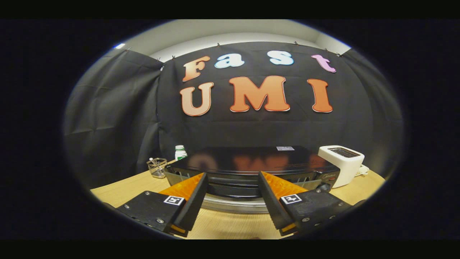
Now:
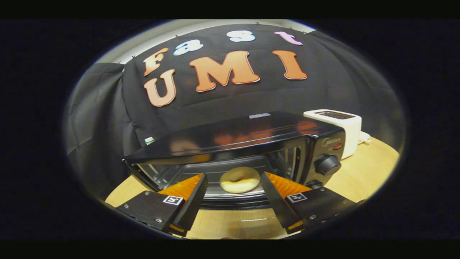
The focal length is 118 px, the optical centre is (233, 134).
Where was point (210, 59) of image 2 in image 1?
[249, 80]
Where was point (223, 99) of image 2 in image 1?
[252, 122]
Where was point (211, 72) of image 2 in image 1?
[248, 94]
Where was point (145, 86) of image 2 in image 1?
[180, 92]
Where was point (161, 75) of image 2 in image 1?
[200, 86]
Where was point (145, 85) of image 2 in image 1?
[181, 91]
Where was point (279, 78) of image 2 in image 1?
[306, 109]
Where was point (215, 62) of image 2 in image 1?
[253, 85]
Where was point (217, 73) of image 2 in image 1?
[253, 96]
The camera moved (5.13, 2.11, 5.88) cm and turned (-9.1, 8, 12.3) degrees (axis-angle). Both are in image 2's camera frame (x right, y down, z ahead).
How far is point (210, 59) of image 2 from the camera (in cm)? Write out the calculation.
In image 1: (249, 80)
Lens distortion: too large to triangulate
Depth by eye ≈ 58.8 cm
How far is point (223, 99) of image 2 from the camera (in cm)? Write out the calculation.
In image 1: (252, 122)
Lens distortion: too large to triangulate
Depth by eye ≈ 69.8 cm
